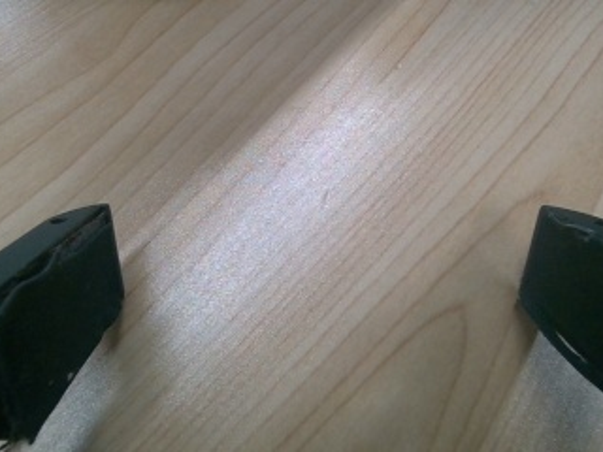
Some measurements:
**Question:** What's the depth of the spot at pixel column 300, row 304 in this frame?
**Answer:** Along the camera's viewing axis, the spot at pixel column 300, row 304 is 9.8 centimeters out.

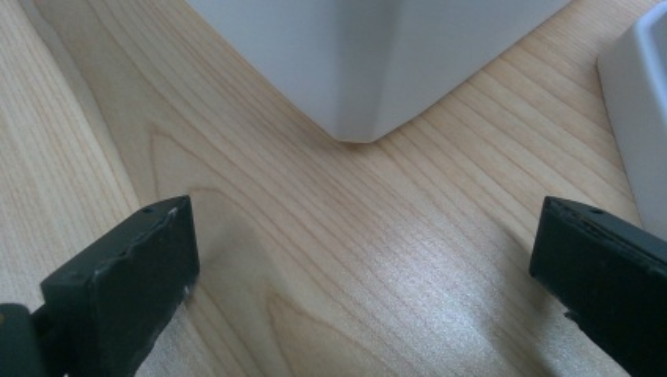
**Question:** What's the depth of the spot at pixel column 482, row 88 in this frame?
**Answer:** Along the camera's viewing axis, the spot at pixel column 482, row 88 is 12.7 centimeters out.

